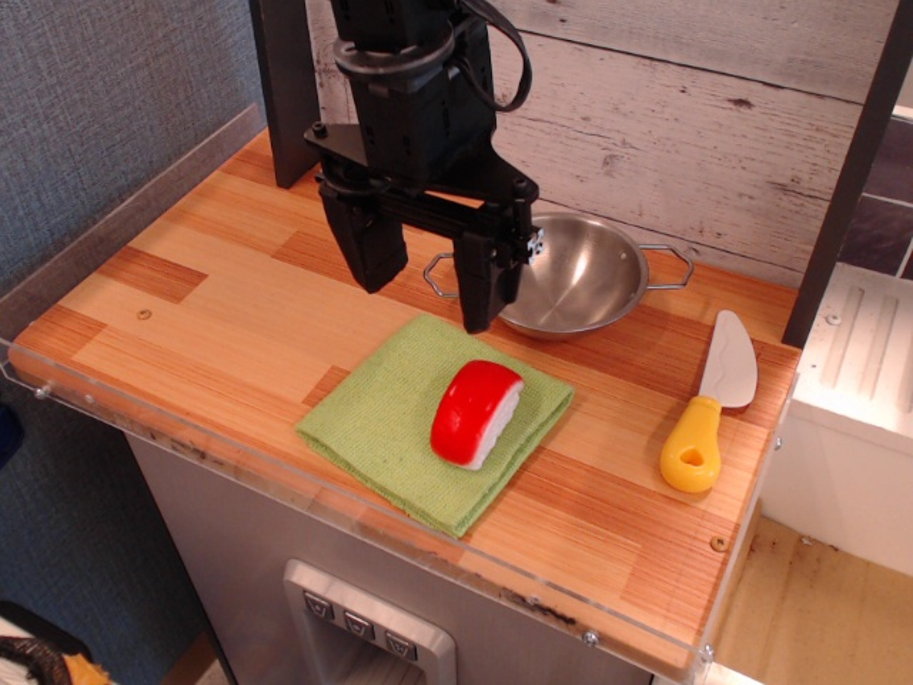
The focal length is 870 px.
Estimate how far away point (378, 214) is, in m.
0.35
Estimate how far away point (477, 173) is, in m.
0.30
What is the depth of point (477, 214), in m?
0.30
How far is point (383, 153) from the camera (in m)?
0.30
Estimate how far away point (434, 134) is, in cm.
29.5
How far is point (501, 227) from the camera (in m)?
0.30
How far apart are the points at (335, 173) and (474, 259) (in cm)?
7.2
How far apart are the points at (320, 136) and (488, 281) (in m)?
0.09
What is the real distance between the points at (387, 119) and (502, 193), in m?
0.05
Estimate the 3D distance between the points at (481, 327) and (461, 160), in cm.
6.4
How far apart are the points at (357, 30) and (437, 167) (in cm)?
5.4
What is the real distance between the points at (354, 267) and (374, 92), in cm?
9.0
